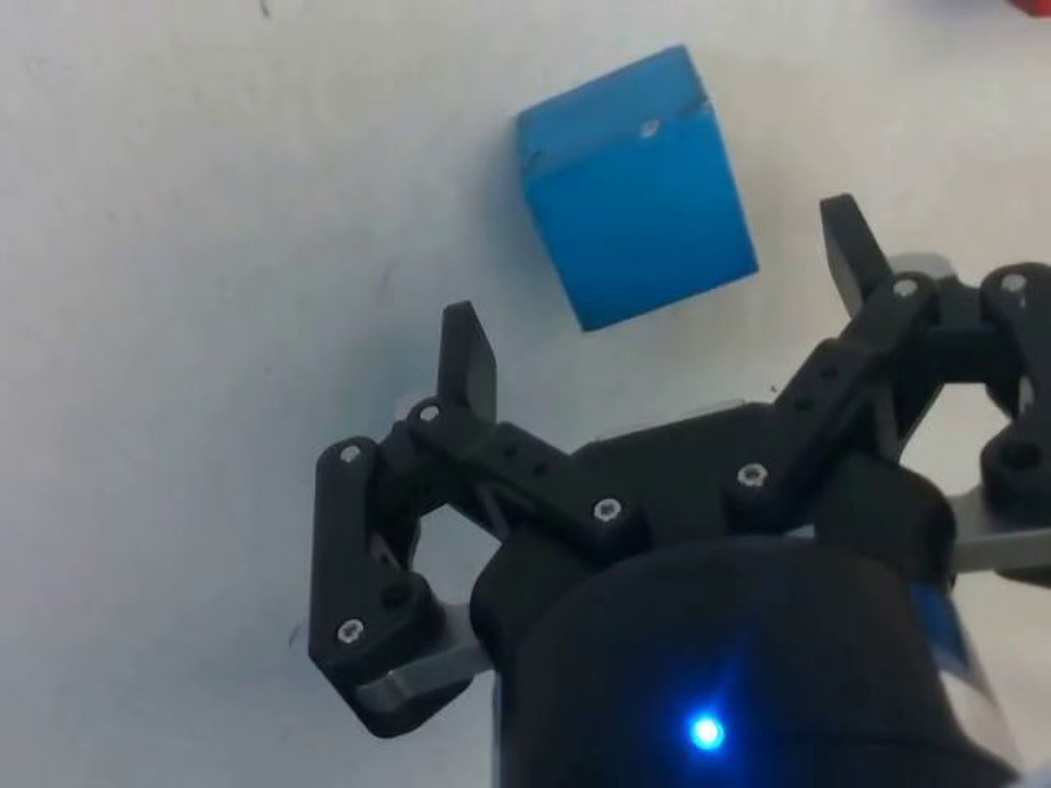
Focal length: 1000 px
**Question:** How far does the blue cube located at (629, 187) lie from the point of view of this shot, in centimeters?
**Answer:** It's 24.5cm away.

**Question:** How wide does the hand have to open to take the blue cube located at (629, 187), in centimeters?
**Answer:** Around 4.9cm, I'd say.

